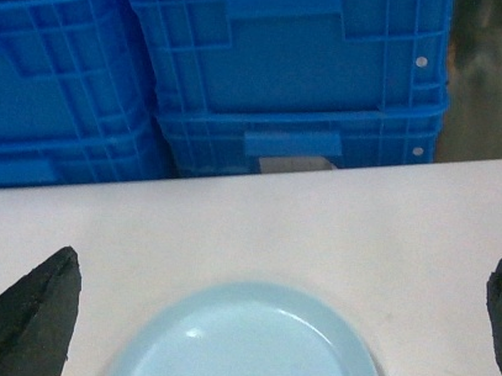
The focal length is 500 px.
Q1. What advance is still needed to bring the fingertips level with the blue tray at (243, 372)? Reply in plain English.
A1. Along the tool axis, the blue tray at (243, 372) sits beyond the tool tip by 5.7 inches.

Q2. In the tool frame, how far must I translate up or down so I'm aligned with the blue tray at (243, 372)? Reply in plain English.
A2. For the arm to point straight at the blue tray at (243, 372), its up/down shift in the gripper frame is 9.2 inches down.

